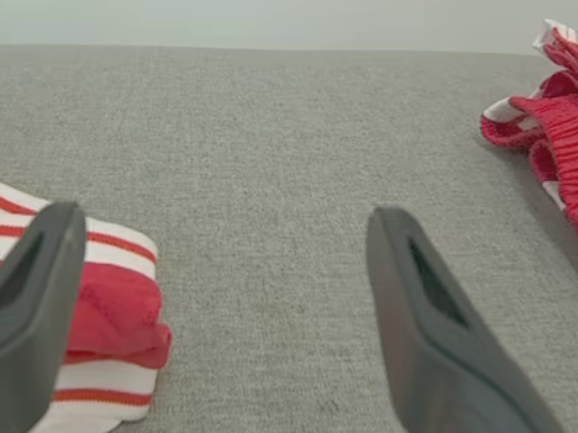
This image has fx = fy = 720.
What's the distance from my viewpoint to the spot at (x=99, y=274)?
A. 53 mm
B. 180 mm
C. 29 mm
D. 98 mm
B

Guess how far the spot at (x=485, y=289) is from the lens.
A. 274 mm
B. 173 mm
A

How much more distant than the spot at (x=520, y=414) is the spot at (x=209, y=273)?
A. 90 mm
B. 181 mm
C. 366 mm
B

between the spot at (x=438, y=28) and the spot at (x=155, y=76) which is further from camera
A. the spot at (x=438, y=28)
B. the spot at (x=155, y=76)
A

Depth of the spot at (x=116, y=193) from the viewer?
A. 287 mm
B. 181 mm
A

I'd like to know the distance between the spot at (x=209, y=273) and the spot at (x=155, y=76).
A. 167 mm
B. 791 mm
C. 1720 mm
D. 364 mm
A

